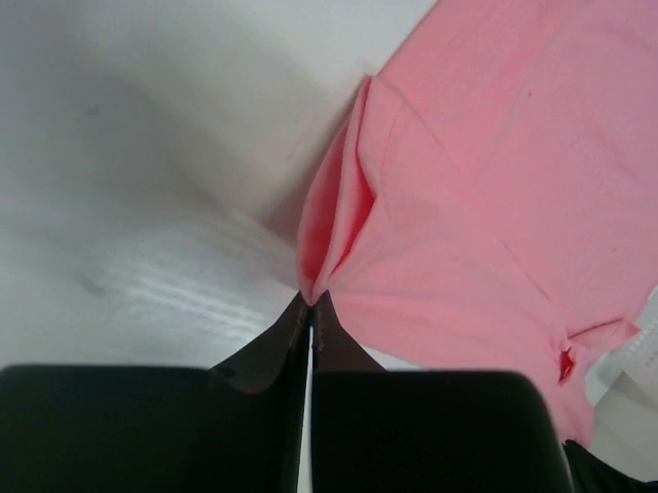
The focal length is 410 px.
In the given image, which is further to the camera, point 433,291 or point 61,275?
point 433,291

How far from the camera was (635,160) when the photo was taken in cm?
29.6

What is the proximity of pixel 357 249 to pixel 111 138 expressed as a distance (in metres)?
0.105

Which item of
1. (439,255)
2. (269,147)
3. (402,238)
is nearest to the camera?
(269,147)

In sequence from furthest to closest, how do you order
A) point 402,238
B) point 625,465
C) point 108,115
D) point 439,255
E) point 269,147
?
point 625,465 → point 439,255 → point 402,238 → point 269,147 → point 108,115

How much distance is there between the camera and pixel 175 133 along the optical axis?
5.08 inches

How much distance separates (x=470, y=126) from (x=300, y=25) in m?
0.102

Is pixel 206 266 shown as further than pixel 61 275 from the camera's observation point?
Yes

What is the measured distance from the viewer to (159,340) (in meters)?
0.162

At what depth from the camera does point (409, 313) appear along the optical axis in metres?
0.230

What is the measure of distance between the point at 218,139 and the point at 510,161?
0.165 metres

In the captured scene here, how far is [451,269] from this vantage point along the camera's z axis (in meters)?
0.233

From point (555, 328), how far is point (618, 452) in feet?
1.994

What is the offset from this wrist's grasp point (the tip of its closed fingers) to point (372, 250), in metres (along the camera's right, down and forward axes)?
(0.026, -0.017, 0.039)

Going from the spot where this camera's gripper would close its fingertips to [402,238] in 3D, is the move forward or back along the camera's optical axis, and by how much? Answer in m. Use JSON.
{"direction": "forward", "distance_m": 0.048}

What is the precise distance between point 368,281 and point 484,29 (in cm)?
12.6

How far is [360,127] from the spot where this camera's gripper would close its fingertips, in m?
0.070

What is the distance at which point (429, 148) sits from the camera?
0.189 meters

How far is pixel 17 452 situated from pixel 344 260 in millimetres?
155

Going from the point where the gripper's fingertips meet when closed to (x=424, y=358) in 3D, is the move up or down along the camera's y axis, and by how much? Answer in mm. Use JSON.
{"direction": "down", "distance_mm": 53}

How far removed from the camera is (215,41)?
0.123m

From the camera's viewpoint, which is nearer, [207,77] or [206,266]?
[207,77]

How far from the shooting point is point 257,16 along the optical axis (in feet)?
0.415

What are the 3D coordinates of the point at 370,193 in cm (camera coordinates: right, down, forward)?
(1.8, -2.5, 17.6)

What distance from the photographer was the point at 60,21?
0.102 meters

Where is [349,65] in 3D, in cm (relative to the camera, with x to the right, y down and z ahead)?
(0.8, -7.0, 15.2)

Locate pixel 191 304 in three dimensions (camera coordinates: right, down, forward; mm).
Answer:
(-55, 22, 163)
